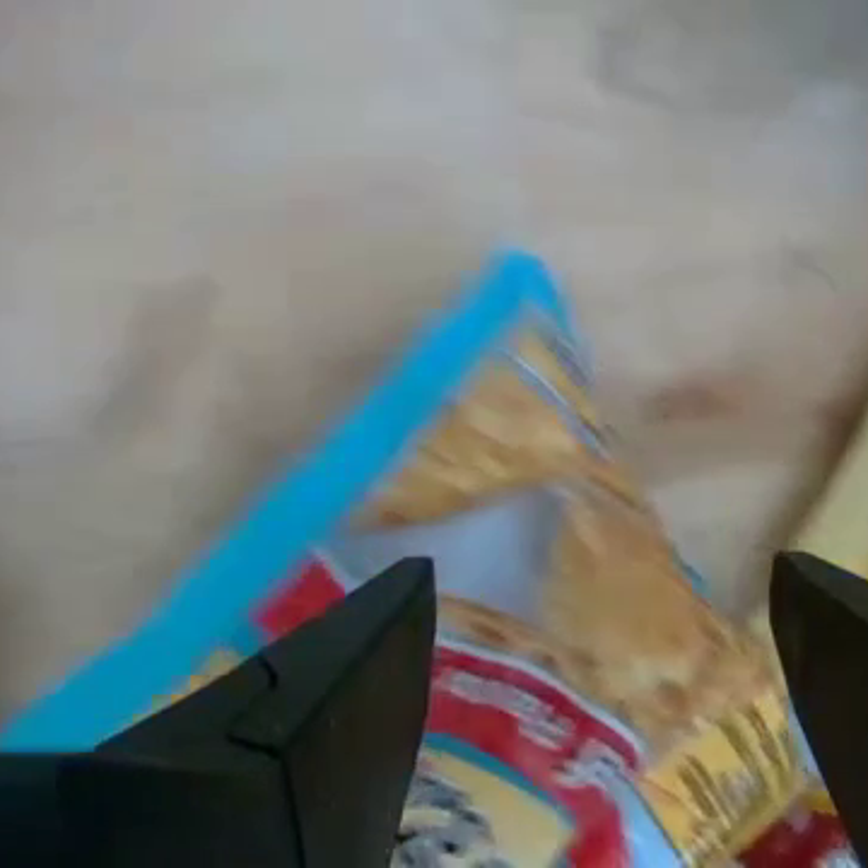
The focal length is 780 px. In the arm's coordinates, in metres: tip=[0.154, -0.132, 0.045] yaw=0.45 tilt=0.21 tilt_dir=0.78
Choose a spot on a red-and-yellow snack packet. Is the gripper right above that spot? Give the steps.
Red-and-yellow snack packet: at (543, 630)
Going straight down, the gripper lands at: (564, 528)
Error right in the picture ≈ -0.005 m
Error up in the picture ≈ -0.017 m
Picture right, in the arm's axes = (cos(yaw), sin(yaw)) = (cos(0.45), sin(0.45)) = (0.900, 0.435)
Picture up, in the arm's axes = (-sin(yaw), cos(yaw)) = (-0.435, 0.900)
Move = error right * picture right + error up * picture up = -0.005 * (0.900, 0.435) + (-0.017) * (-0.435, 0.900) = (0.003, -0.017) m
Target = tip + move = (0.154, -0.132) + (0.003, -0.017) = (0.157, -0.149) m
Length of the move = sqrt(0.003^2 + (-0.017)^2) = 0.017 m
Lined up (within 0.02 m)? 0.017 < 0.02, so yes
